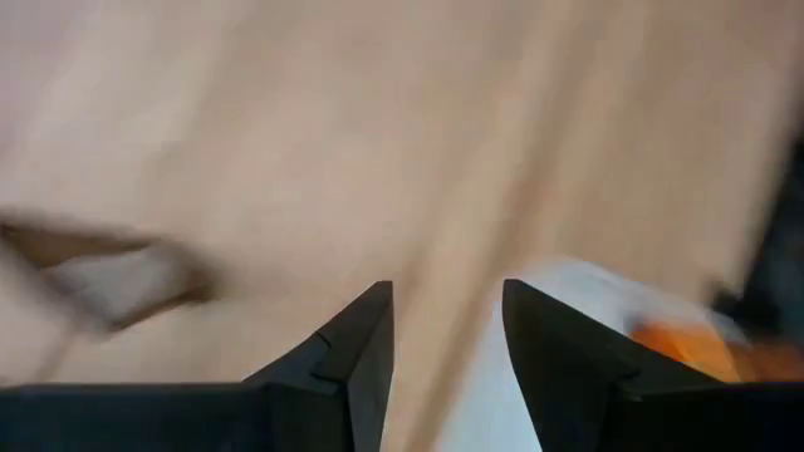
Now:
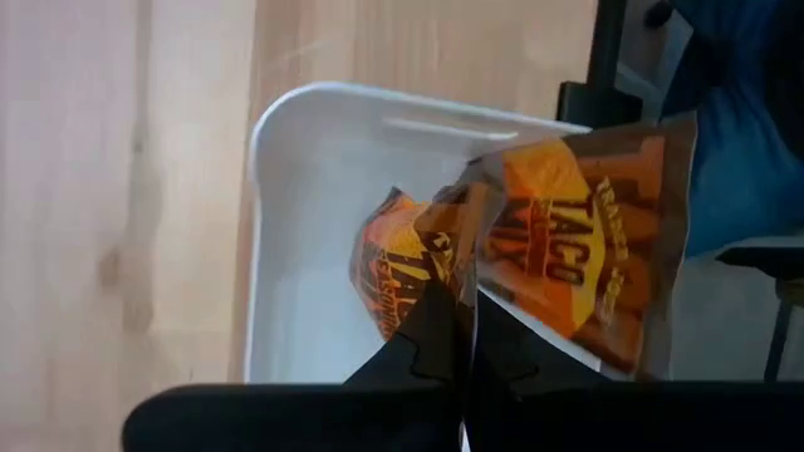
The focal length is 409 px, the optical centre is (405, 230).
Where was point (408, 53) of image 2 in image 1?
[590, 236]
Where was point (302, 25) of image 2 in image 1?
[525, 205]
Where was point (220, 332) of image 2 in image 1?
[416, 391]
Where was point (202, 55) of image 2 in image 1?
[462, 211]
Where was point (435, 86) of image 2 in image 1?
[604, 261]
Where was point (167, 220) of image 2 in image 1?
[410, 305]
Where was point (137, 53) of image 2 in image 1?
[427, 202]
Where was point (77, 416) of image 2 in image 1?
hidden
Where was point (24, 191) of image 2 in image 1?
[342, 266]
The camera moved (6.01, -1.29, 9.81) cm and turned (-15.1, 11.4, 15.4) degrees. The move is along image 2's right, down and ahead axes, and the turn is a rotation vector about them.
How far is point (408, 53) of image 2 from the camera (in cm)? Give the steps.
Same point in image 1: (590, 236)
Lens distortion: small
Corrected for the turn = (590, 236) rotated by (15.1, -11.4, -15.4) degrees = (486, 92)
Parallax in x = 486 − 408 = 78 px
Pixels from centre = 486 − 405 = 81 px
Depth = (focal length × move right − pixels from centre × move ahead) / parallax = (409 × 6.01 − 81 × 9.81) / 78 = (2458.09 − 794.61) / 78 = 1663.48 / 78 = 21.3 cm
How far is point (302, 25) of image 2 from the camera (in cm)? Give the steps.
Same point in image 1: (525, 205)
Lens distortion: small
Corrected for the turn = (525, 205) rotated by (15.1, -11.4, -15.4) degrees = (420, 75)
Parallax in x = 420 − 302 = 118 px
Pixels from centre = 420 − 405 = 15 px
Depth = (focal length × move right − pixels from centre × move ahead) / parallax = (409 × 6.01 − 15 × 9.81) / 118 = (2458.09 − 147.15) / 118 = 2310.94 / 118 = 19.6 cm
